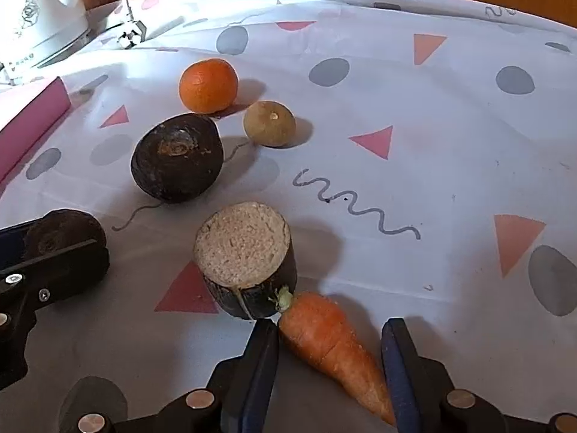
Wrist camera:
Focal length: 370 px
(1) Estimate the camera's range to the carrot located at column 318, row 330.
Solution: The range from the camera to the carrot located at column 318, row 330 is 11cm.
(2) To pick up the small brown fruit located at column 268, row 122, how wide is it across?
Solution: The breadth of the small brown fruit located at column 268, row 122 is about 3cm.
